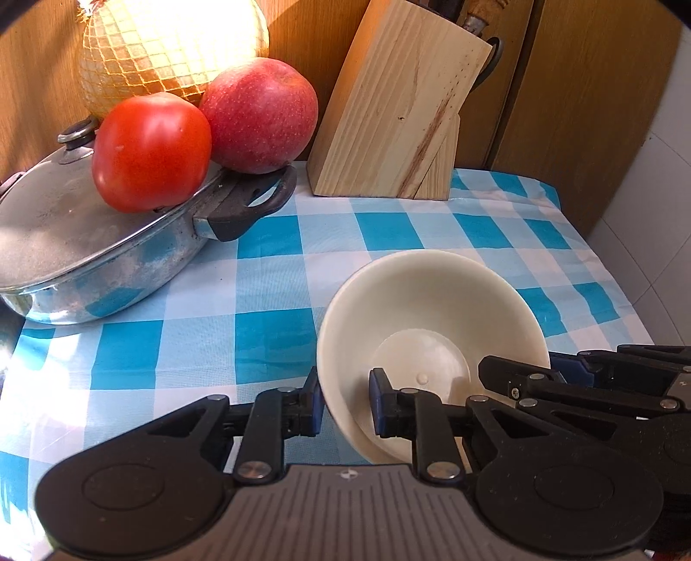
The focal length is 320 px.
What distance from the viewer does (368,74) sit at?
22.9cm

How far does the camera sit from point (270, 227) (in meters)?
0.282

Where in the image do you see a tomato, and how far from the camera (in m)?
(151,151), 0.118 m

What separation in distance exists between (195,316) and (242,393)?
0.070 meters

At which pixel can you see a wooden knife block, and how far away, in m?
(397, 112), 0.263 m

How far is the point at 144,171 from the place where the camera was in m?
0.121

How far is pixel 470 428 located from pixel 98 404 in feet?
0.707

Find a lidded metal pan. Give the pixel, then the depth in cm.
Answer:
(87, 259), 12.7 cm

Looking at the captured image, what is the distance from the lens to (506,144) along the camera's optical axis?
0.382 meters

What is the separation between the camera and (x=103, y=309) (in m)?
0.175

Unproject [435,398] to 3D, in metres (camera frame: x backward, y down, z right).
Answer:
(-0.100, 0.032, 0.029)

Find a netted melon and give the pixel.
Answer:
(169,43)

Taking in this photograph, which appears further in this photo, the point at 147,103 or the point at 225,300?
the point at 225,300

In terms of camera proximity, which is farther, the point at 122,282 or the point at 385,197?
the point at 385,197

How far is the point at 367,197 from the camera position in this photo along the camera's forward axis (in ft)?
1.095

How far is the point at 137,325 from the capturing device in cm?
19.9

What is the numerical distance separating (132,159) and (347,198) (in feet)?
0.782

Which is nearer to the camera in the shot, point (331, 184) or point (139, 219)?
point (139, 219)

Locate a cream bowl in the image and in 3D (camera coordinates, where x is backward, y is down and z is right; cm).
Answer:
[432, 328], at (-17.5, 1.6, 4.7)

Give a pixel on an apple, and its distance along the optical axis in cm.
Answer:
(259, 115), 15.9 cm

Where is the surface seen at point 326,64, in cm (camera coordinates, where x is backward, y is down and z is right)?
(-27.5, -25.0, -2.3)

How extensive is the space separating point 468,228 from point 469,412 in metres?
0.272

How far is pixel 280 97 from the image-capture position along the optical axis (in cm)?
16.1
